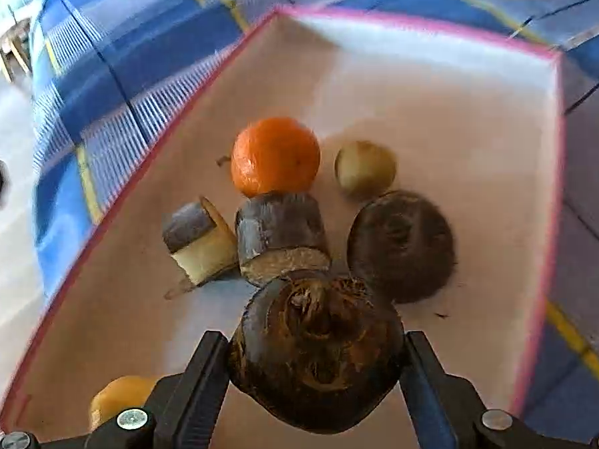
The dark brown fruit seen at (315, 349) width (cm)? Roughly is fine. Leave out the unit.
4
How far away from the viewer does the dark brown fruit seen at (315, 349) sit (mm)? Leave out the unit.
98
